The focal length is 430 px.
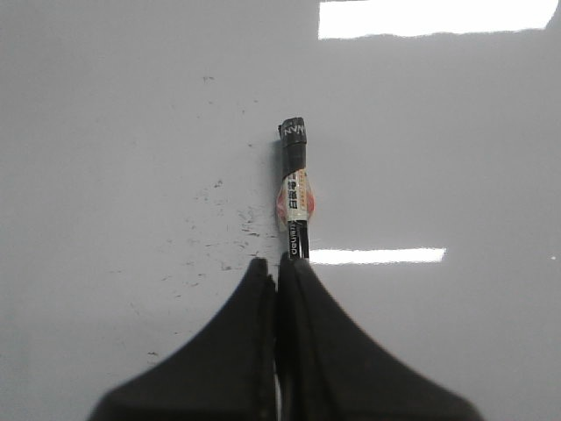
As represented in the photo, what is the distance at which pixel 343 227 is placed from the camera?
0.341m

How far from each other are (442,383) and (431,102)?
21.9 centimetres

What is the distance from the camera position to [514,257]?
337 millimetres

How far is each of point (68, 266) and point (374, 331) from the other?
239 millimetres

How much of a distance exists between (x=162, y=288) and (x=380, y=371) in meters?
0.286

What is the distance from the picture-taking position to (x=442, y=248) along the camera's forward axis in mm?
338

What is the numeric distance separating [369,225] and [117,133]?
219 mm

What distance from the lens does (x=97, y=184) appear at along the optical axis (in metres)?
0.348

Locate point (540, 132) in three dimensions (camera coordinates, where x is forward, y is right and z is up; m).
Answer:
(0.357, 0.213, 0.049)

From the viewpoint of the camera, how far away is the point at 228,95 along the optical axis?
0.363 metres

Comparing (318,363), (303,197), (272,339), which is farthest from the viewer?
(303,197)

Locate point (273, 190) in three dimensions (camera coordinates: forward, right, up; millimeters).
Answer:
(347, -7, 0)

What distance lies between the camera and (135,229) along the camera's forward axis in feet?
1.115

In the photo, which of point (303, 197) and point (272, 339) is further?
point (303, 197)

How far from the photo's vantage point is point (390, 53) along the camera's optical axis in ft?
1.211

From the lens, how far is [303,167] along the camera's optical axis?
12.84 inches

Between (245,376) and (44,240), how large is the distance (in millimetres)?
329

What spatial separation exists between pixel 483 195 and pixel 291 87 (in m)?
0.179

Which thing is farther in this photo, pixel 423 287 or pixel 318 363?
pixel 423 287

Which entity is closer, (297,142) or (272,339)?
(272,339)

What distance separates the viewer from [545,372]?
1.046 ft

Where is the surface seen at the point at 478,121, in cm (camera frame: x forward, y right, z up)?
(35.8, 16.3, 5.8)

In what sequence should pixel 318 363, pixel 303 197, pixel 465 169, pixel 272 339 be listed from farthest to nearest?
1. pixel 465 169
2. pixel 303 197
3. pixel 272 339
4. pixel 318 363
